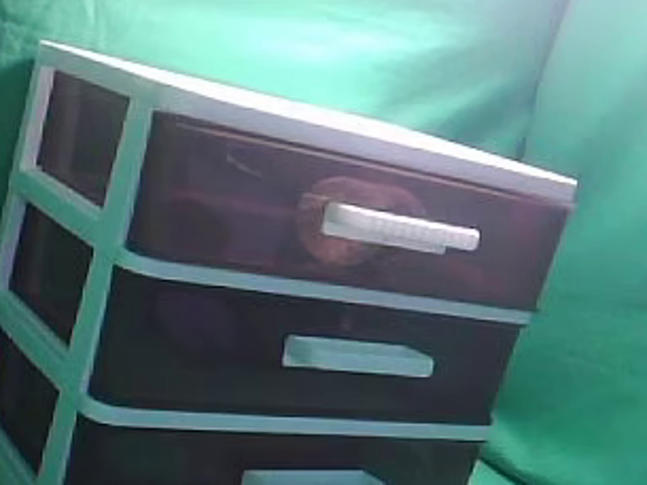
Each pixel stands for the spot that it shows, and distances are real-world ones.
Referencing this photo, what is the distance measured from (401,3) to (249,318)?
15.24 inches

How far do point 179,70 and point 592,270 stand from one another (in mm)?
417

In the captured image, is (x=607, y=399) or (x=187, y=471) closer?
(x=187, y=471)

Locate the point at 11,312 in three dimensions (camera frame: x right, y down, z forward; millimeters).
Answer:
(-219, 49, 717)

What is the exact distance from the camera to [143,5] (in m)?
0.78

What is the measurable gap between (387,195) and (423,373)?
0.14 m

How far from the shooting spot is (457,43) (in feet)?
3.18

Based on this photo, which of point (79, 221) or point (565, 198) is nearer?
point (79, 221)

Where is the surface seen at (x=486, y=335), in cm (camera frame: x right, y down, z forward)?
(11.5, 6.7, 75.4)

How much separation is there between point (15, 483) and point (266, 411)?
0.568 feet

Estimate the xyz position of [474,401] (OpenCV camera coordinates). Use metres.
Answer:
(0.109, 0.116, 0.768)

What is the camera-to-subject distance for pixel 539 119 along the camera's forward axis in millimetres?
1031

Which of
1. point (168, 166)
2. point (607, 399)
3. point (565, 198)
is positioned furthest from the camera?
point (607, 399)

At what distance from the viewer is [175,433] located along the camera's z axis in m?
0.65

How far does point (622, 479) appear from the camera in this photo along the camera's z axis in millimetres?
921

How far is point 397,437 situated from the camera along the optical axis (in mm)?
740

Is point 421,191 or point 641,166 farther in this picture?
point 641,166

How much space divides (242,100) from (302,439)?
0.759ft

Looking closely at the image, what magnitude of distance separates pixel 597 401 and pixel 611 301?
0.09m

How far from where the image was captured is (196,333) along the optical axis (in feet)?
2.08

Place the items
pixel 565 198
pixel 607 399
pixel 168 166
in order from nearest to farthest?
pixel 168 166
pixel 565 198
pixel 607 399

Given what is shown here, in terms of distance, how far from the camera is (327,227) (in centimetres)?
65.0

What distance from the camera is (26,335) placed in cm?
69.2
